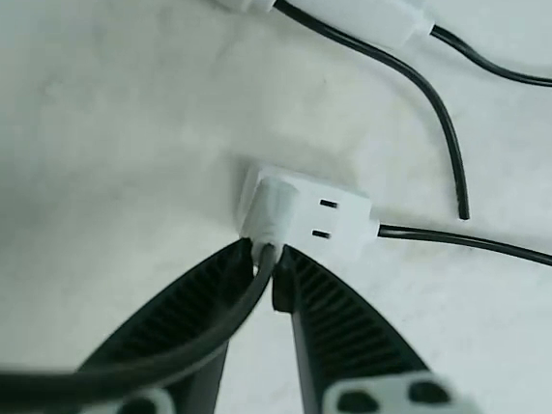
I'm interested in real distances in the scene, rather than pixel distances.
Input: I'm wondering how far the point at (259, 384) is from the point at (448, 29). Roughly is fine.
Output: about 17 centimetres
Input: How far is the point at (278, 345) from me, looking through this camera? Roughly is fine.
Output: about 19 centimetres
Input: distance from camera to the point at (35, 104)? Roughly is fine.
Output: about 16 centimetres
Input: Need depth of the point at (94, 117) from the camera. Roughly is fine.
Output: about 17 centimetres
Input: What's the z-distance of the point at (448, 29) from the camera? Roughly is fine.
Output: about 18 centimetres
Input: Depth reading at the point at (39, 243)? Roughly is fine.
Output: about 17 centimetres
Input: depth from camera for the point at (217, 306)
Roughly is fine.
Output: about 11 centimetres
